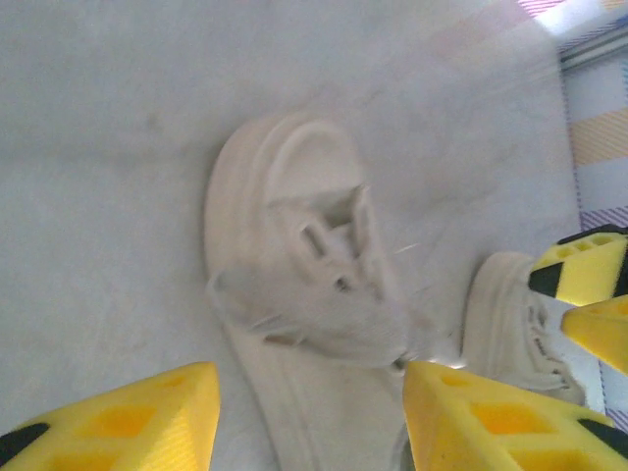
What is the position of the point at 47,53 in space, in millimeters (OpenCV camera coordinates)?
(-117, -83, 172)

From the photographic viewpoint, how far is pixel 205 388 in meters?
0.08

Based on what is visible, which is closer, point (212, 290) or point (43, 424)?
point (43, 424)

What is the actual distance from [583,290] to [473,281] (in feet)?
0.44

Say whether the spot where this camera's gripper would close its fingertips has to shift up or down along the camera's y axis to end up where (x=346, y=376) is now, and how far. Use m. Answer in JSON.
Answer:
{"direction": "down", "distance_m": 0.030}

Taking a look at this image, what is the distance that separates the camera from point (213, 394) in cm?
8.9

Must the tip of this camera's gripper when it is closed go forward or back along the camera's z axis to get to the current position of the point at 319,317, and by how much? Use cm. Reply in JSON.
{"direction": "forward", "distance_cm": 8.5}

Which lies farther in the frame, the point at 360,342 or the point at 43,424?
the point at 360,342

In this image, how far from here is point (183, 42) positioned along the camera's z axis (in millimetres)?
216

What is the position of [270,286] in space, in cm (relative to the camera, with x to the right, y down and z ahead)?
(-1.8, 2.3, 18.2)

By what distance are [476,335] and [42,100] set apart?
362 mm

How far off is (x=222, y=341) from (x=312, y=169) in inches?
4.12

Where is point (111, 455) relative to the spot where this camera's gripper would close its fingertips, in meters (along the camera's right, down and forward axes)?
(-0.031, -0.002, -0.035)

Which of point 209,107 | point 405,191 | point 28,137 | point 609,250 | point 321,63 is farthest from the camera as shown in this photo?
point 405,191

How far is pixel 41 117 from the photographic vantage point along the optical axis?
16.7 centimetres

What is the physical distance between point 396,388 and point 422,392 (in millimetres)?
99

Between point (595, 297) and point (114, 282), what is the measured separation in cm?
29.6

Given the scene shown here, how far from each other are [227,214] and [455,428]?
0.494 feet

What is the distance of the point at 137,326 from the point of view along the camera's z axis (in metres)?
0.18

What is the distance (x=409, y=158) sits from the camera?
0.34 m

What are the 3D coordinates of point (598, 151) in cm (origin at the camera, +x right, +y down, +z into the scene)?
(53.7, -15.8, 70.6)

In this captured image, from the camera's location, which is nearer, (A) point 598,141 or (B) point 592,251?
(B) point 592,251

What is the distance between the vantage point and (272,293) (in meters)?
0.18

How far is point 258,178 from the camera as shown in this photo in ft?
0.62

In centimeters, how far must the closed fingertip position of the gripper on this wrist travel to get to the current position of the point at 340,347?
8.3

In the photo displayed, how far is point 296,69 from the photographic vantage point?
0.27m

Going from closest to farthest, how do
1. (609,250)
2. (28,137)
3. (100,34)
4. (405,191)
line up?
1. (28,137)
2. (100,34)
3. (609,250)
4. (405,191)
